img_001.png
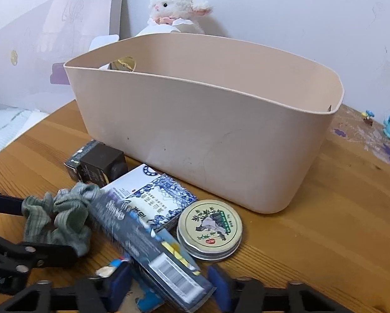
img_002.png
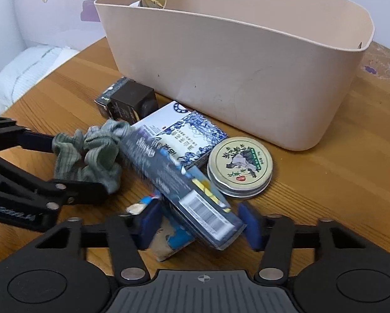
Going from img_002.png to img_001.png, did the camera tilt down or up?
up
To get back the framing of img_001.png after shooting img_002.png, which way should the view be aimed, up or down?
up
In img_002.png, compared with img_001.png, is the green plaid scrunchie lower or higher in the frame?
higher
